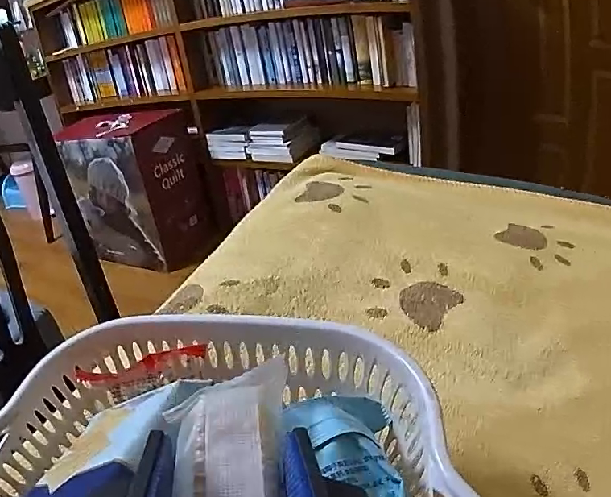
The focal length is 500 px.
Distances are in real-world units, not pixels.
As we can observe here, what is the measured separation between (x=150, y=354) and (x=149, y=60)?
185.3 centimetres

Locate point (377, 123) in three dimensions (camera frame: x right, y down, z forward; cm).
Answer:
(24.7, -41.6, 161.1)

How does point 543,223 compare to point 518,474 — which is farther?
point 543,223

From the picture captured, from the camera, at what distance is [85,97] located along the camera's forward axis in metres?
2.05

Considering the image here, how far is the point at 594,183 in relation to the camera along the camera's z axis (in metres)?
1.41

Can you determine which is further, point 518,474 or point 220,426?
point 518,474

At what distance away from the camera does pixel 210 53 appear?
1.65m

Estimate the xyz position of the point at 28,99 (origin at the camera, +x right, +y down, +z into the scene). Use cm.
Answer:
(-36.2, -21.5, 57.6)

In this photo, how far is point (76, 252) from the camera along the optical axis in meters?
0.68

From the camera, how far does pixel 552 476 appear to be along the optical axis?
0.655 ft

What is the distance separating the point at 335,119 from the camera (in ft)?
5.54

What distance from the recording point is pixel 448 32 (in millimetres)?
1394

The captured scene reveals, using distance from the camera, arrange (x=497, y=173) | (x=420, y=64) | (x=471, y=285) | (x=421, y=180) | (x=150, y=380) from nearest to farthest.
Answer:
(x=150, y=380) < (x=471, y=285) < (x=421, y=180) < (x=420, y=64) < (x=497, y=173)

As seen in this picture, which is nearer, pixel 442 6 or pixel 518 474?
pixel 518 474

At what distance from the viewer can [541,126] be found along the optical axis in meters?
1.42

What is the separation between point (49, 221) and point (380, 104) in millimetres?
1640

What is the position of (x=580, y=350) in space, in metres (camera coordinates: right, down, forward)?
(0.167, 0.054, 0.261)

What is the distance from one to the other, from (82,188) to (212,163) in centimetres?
51.0

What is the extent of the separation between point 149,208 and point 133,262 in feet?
0.99

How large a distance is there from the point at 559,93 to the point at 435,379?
141.7 cm

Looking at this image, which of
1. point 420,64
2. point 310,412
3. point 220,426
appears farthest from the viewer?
point 420,64

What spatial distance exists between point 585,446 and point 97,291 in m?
0.68

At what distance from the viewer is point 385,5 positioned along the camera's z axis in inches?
49.56
